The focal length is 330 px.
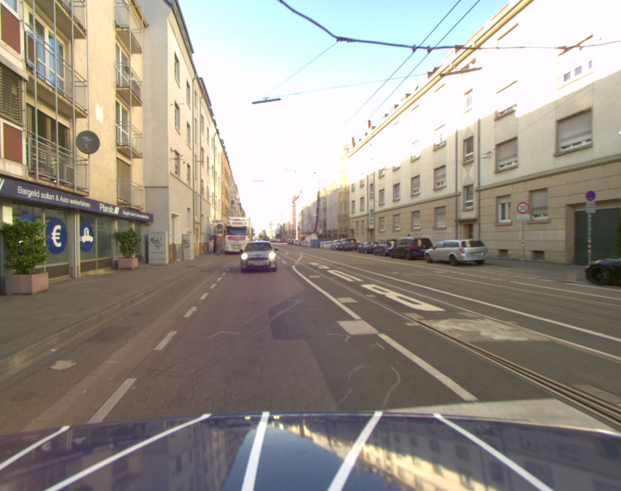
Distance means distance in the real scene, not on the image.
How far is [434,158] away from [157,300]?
87.6ft

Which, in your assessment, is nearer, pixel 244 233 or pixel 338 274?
pixel 338 274

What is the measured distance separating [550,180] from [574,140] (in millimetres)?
2041

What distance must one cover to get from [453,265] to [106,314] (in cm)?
1817

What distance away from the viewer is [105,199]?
43.7 ft

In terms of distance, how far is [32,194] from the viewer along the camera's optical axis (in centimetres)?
799

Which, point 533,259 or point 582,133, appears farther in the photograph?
point 533,259

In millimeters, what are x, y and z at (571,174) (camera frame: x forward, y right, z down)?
(17586, 12086, -3339)

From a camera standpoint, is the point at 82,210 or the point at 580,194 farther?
the point at 580,194

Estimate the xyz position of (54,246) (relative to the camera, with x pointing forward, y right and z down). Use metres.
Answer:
(9.81, -8.36, 0.02)

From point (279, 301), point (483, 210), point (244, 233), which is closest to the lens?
point (279, 301)

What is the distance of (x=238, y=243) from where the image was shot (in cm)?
3266

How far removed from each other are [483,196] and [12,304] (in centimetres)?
2510

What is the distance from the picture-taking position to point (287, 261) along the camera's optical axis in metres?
23.0

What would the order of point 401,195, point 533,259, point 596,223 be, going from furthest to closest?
point 401,195 → point 533,259 → point 596,223

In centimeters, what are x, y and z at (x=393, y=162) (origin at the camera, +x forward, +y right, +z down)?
(3783, 859, -901)

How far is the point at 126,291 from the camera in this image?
9.48m

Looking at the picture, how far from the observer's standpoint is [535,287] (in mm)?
11903

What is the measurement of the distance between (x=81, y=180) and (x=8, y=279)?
4349mm

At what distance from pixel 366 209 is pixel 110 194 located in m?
36.7

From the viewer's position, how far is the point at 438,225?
29449 millimetres

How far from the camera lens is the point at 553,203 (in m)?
18.5

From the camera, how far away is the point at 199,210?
28802 millimetres
